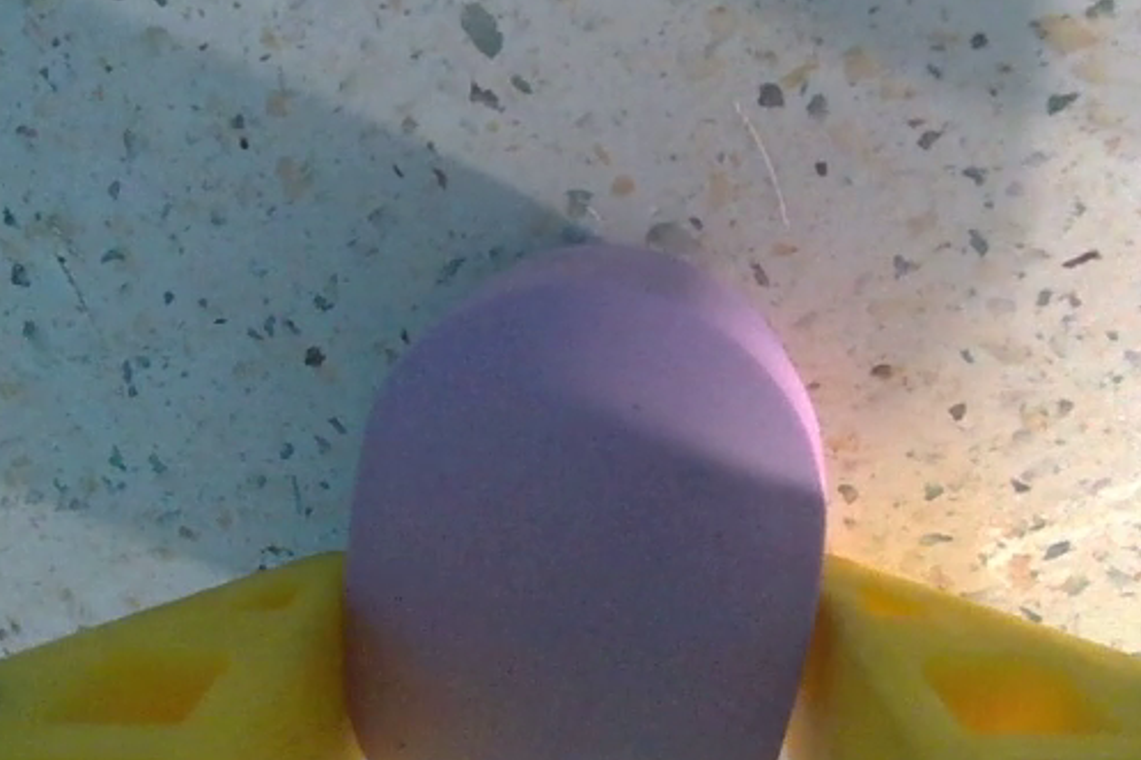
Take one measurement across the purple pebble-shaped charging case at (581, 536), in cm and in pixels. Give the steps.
Real span: about 3.9 cm
Edge pixels: (352, 536), (823, 536)
Span in the image = 823 - 352 = 471 px
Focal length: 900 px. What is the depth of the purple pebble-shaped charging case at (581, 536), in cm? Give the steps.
Depth = focal length * real span / span in the image = 900 * 3.9 / 471 = 7.5 cm
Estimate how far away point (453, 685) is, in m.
0.076
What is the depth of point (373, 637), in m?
0.077
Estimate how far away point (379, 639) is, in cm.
7.7
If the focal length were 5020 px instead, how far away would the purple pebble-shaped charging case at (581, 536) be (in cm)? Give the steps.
Depth = focal length * real span / span in the image = 5020 * 3.9 / 471 = 41.6 cm
